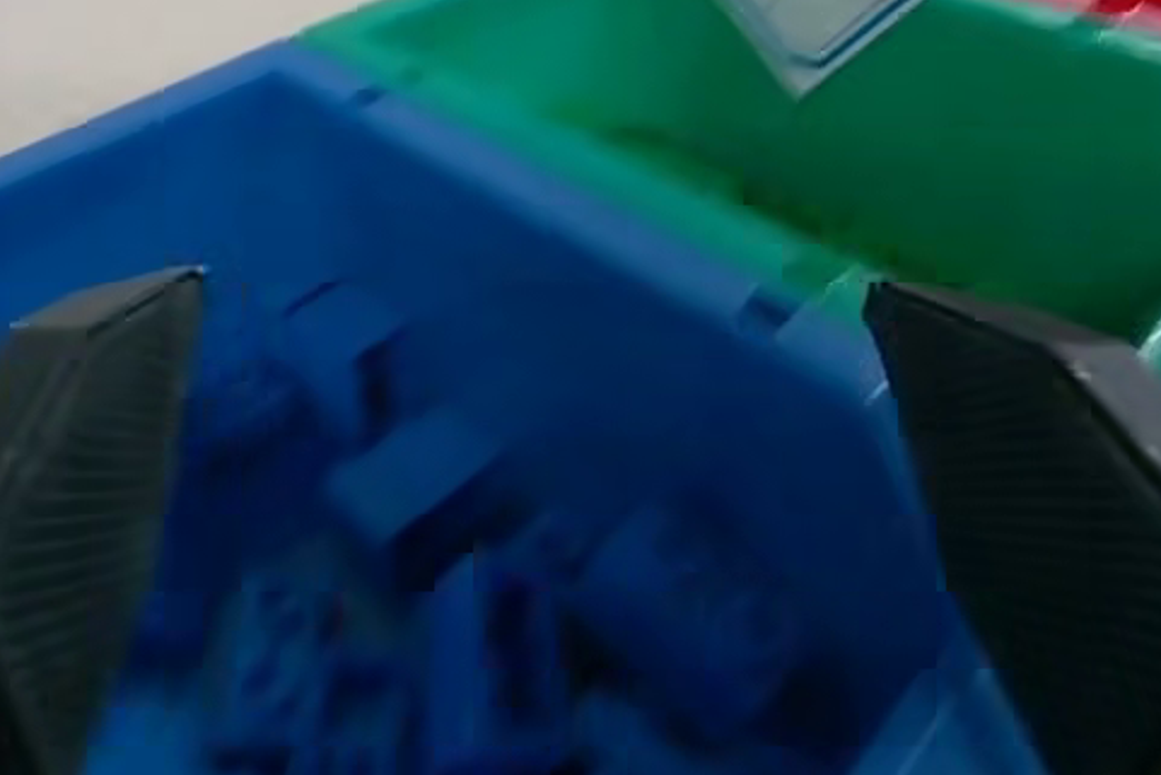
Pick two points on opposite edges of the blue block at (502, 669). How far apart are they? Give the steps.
Physical size ≈ 2.2 cm
Edge pixels: (426, 669), (561, 669)
Size in pixels = 561 - 426 = 135 px
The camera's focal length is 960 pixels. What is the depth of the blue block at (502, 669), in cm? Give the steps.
Depth = focal length * physical size / size in pixels = 960 * 2.2 / 135 = 15.6 cm
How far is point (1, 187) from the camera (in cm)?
16.6
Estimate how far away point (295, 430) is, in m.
0.20
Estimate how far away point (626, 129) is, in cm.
29.0
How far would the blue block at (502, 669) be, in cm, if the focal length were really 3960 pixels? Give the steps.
Depth = focal length * physical size / size in pixels = 3960 * 2.2 / 135 = 64.5 cm
